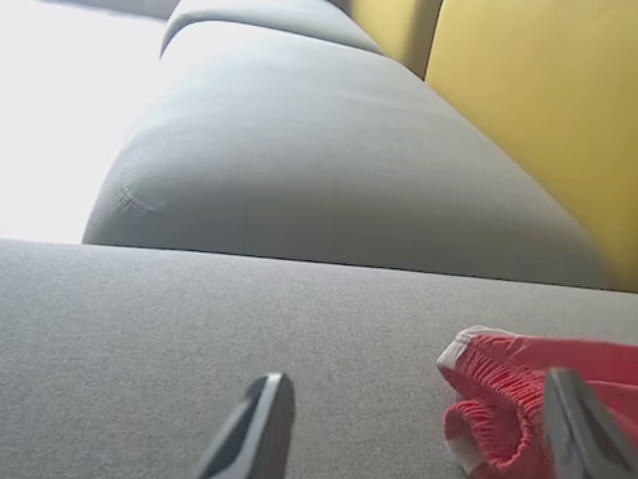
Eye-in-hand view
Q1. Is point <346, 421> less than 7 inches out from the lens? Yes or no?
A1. no

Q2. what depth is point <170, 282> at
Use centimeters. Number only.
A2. 40.6

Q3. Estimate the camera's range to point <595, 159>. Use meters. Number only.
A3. 0.827

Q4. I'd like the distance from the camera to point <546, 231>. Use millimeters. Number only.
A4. 712

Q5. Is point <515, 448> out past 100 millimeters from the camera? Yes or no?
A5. yes

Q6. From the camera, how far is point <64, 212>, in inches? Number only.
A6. 53.4

